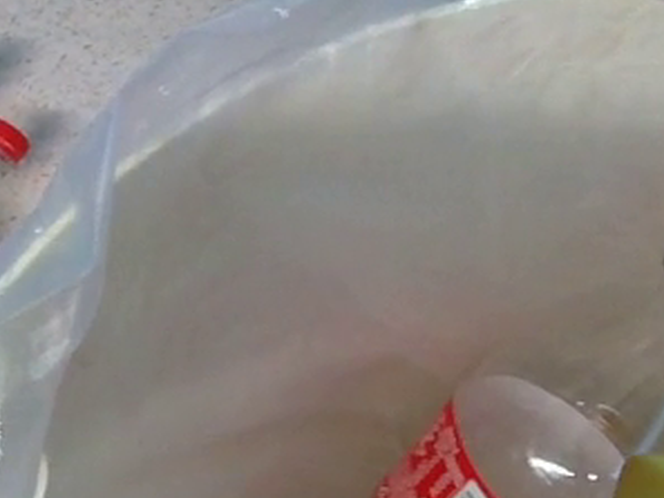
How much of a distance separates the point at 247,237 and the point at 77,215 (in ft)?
0.14

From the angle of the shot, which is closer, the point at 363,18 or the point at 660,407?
the point at 363,18

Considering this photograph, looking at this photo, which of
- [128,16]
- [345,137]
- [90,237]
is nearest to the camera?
[90,237]

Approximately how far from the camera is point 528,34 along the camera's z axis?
0.17 metres

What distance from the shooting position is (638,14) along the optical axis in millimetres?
171

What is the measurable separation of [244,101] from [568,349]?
121 mm

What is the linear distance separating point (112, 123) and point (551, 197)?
10.2cm

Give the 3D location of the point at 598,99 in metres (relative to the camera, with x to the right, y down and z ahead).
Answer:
(0.054, -0.031, 0.187)

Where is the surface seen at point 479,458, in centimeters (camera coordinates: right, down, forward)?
(3.7, 5.3, 23.6)

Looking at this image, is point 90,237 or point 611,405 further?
point 611,405

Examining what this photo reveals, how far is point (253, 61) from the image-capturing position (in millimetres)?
169

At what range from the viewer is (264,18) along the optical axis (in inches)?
6.63

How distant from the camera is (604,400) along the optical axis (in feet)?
0.79

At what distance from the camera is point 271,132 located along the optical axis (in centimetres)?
17.7

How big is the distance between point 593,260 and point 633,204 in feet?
0.07

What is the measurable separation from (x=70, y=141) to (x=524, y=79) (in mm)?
423

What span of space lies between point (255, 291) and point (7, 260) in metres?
0.06

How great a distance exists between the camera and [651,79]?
183 mm

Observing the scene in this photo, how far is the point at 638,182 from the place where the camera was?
0.21 metres

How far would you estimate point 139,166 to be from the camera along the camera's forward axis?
169 millimetres

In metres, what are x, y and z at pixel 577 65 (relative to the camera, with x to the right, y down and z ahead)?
(0.048, -0.037, 0.180)

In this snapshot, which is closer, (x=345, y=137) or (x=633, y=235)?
(x=345, y=137)

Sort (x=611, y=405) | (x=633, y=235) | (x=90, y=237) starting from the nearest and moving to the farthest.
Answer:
(x=90, y=237) → (x=633, y=235) → (x=611, y=405)
